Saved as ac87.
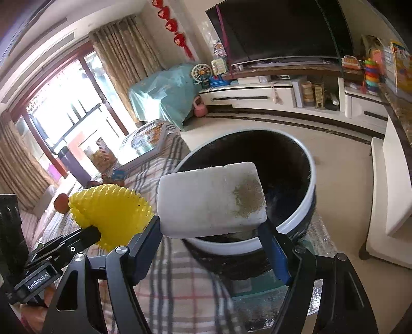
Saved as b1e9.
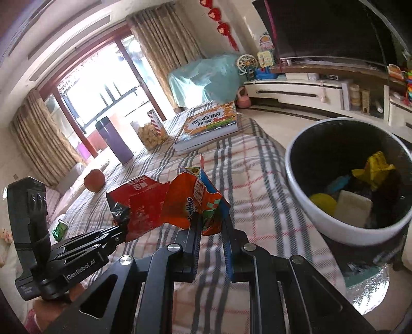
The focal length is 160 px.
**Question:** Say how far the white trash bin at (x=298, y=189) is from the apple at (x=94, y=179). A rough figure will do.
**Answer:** About 60cm apart.

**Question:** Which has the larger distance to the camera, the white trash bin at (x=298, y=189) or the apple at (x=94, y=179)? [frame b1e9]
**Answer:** The apple is the farther one.

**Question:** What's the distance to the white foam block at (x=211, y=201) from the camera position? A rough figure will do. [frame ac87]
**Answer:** 11cm or so.

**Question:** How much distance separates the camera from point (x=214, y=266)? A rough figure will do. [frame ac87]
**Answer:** About 14cm from the camera.

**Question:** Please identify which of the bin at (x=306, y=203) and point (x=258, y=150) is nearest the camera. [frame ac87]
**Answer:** The bin at (x=306, y=203) sits closer.

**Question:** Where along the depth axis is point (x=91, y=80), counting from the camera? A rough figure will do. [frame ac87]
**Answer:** 167cm.

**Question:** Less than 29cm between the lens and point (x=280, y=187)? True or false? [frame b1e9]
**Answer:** true

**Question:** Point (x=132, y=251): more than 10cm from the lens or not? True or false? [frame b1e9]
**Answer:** true

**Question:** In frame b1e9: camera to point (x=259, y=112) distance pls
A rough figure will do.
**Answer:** Point (x=259, y=112) sits about 154cm away.

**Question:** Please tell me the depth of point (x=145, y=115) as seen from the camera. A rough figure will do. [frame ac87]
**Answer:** Its depth is about 209cm.

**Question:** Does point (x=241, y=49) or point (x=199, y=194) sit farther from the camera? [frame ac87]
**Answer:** Point (x=241, y=49) is further.

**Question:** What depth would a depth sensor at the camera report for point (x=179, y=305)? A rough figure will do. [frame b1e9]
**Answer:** About 12cm.

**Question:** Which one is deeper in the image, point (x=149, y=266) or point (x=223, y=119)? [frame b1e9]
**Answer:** Point (x=223, y=119) is farther.

